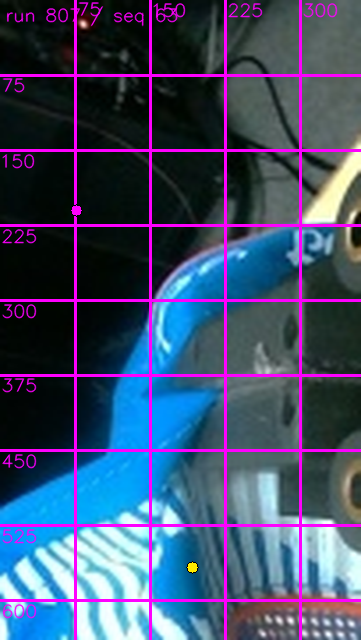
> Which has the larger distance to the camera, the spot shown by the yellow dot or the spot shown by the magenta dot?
spot shown by the magenta dot
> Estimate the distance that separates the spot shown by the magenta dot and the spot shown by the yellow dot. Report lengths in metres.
1.64
